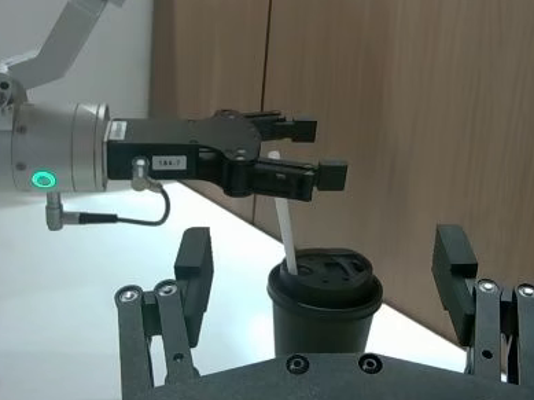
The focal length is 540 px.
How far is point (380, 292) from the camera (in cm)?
41.3
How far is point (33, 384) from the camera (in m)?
0.428
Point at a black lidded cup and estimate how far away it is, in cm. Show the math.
Pixel: (324, 307)
Endpoints: (271, 300), (382, 294)
Size in pixels = √((382 - 271)² + (300 - 294)²) = 111 px
Real size ≈ 8.4 cm
Depth = focal length · real size / size in pixels = 540 · 8.4 / 111 = 40.9 cm
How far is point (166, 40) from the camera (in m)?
0.958
